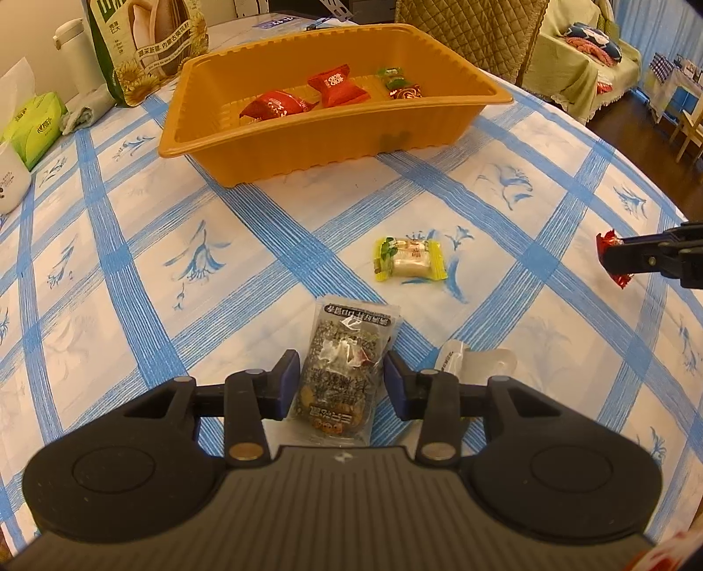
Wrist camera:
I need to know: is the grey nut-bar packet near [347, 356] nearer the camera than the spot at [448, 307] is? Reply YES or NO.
YES.
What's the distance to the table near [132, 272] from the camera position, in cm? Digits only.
21.2
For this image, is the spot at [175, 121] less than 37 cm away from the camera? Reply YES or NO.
YES.
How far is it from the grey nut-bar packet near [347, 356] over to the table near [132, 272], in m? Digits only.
0.179
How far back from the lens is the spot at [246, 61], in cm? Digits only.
29.8
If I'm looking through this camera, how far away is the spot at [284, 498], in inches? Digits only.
1.8
